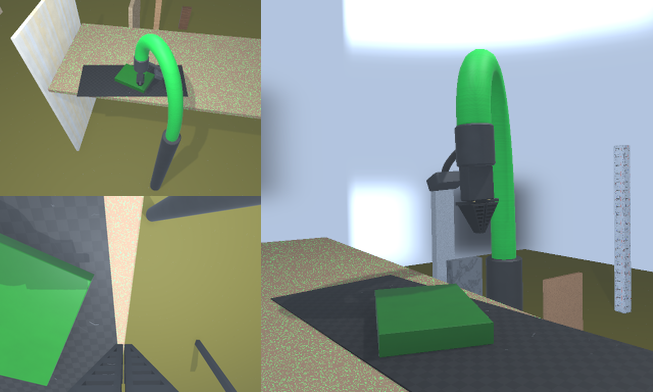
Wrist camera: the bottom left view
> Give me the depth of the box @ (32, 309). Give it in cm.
18.2cm or so.
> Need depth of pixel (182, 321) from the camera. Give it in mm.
About 1395mm.
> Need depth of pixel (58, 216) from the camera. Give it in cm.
Its depth is about 16.8cm.
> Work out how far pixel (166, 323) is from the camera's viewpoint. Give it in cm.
139.4cm from the camera.
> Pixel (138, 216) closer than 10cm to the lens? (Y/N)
N.
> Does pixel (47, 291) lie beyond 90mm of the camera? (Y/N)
Y.
